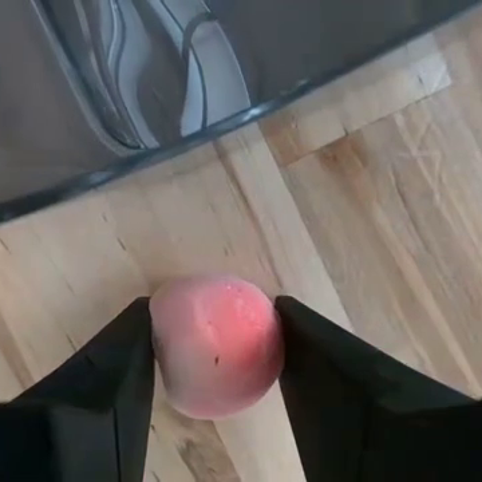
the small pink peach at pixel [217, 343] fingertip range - 0.7 in
